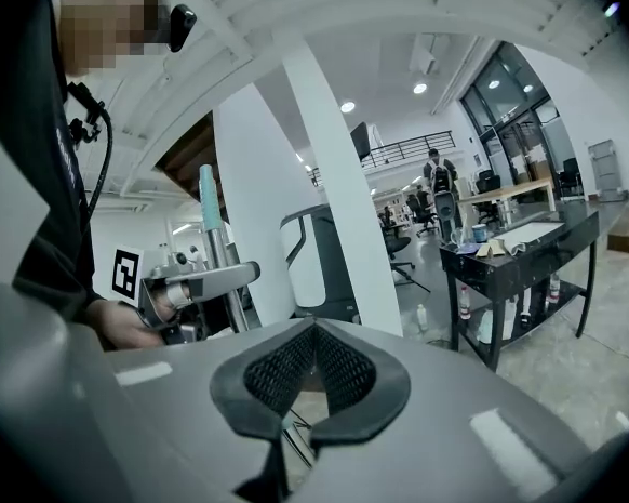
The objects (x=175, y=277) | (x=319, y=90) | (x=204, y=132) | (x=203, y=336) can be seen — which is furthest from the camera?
(x=204, y=132)

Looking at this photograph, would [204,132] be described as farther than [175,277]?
Yes

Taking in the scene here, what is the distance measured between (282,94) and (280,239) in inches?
165.63

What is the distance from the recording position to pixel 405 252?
2.986 meters

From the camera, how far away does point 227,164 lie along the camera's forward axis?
1.182 metres

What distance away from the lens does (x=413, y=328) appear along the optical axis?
104.9cm

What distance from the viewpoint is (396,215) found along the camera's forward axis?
6048mm

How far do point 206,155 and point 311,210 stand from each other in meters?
1.838

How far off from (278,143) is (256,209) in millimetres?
1719

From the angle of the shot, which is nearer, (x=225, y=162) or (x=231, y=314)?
(x=231, y=314)

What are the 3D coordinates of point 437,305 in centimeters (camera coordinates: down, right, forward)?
(47.7, 103.2, 116.8)

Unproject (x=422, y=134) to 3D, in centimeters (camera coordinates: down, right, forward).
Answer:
(-455.8, 428.7, 480.3)

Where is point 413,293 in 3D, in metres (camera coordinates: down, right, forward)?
(0.441, 0.995, 1.490)

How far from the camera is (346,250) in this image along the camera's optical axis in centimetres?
80.3

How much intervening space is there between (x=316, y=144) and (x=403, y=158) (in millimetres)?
6400

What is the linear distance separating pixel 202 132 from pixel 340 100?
15.596ft

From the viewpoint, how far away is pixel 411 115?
4.662 m

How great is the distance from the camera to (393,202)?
6.022m

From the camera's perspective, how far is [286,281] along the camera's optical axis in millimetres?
1740

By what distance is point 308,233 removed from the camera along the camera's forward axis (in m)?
1.301

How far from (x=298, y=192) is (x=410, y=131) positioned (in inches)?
229.64

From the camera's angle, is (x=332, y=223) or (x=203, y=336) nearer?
(x=203, y=336)

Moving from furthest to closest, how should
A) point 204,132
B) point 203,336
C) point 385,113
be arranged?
point 385,113
point 204,132
point 203,336
